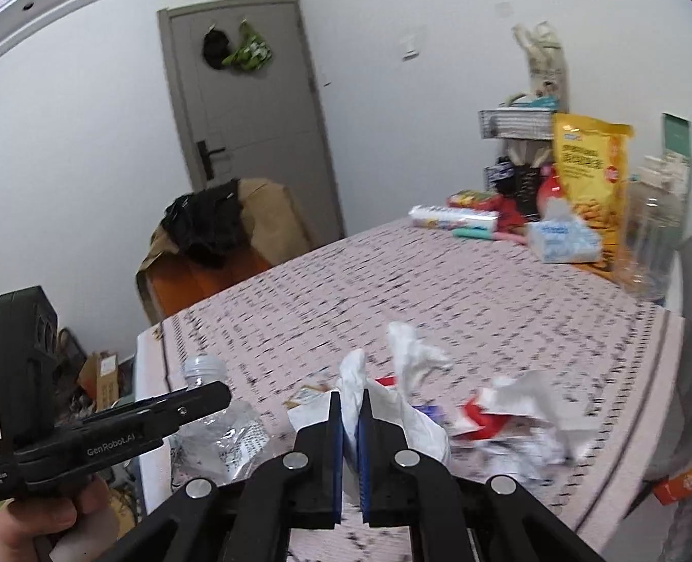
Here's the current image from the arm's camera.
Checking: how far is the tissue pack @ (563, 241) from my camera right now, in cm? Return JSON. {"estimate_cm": 45.4}
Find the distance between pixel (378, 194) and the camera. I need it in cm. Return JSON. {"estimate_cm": 169.0}
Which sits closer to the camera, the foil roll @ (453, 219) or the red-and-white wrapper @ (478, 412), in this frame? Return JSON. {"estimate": "red-and-white wrapper"}
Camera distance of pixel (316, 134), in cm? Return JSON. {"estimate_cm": 185.1}
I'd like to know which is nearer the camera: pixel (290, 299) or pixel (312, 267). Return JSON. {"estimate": "pixel (290, 299)"}
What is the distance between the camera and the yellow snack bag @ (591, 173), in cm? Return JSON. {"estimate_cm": 49.3}
